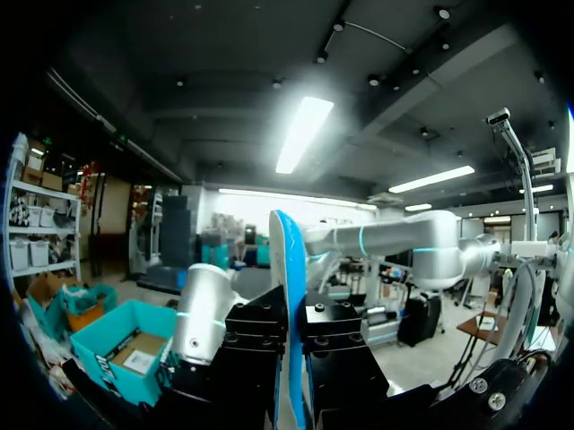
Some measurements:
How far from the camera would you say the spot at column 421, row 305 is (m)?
Roughly 1.516 meters.
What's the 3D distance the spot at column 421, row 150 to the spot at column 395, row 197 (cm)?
Roughly 243.5 centimeters.
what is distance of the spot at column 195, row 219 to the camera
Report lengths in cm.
Roughly 168.0 centimeters.
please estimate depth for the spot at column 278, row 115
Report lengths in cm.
Roughly 239.2 centimeters.
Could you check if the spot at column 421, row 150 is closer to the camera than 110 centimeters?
Nope.
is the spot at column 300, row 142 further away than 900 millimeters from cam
Yep.
